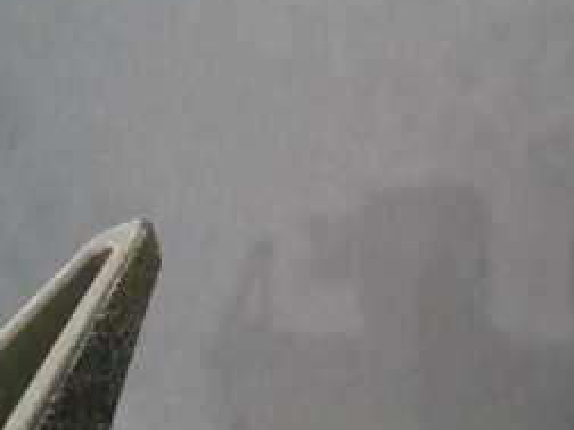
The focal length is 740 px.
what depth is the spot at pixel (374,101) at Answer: 27.2 centimeters
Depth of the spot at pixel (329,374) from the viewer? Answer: 23.0 centimeters
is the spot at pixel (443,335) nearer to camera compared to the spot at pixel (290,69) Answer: yep
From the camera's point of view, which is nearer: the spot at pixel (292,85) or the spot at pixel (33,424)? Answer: the spot at pixel (33,424)
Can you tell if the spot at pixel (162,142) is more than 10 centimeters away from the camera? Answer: yep
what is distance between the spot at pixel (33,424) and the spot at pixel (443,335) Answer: 16.8 centimeters
